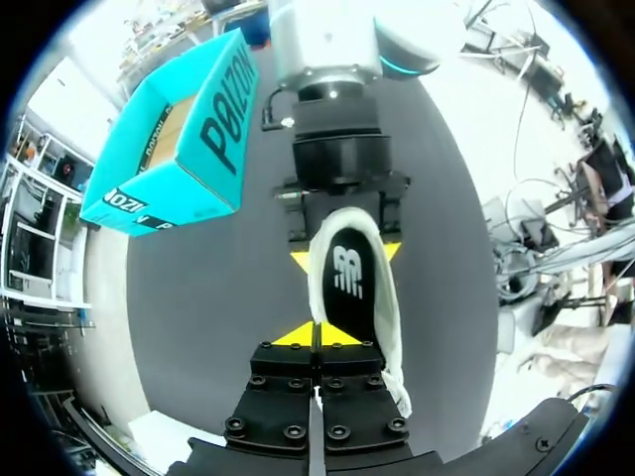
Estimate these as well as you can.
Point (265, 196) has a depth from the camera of 12.2 in.
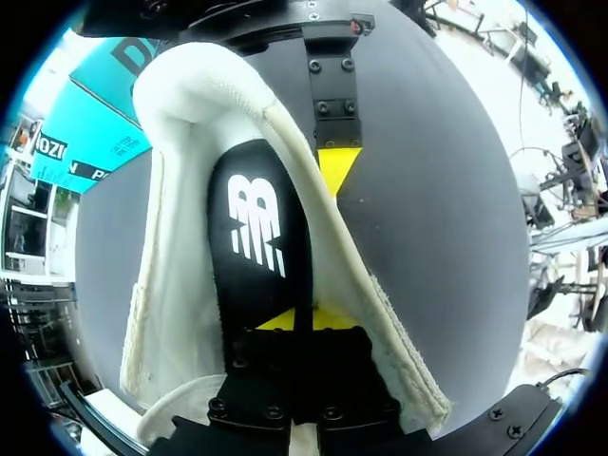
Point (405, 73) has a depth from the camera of 6.0 in.
